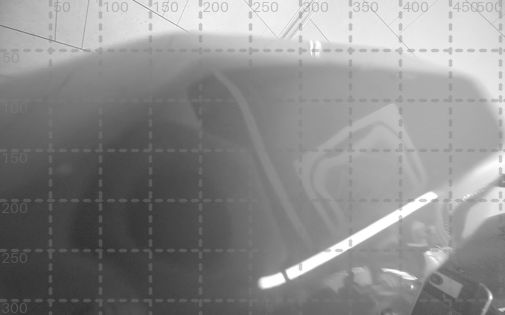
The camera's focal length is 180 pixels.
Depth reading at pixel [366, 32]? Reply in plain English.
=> Around 53.0cm.
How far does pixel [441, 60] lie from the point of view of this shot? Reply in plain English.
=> Somewhere near 46.4cm.
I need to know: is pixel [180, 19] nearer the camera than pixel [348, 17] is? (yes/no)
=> yes
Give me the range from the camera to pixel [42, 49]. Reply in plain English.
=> The camera is 31.7cm from pixel [42, 49].
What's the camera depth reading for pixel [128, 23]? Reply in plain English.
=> I'd estimate 36.1cm.
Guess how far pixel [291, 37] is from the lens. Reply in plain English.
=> Its depth is about 63.1cm.
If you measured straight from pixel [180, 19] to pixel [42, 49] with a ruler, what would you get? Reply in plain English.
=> My estimate is 26.4cm.
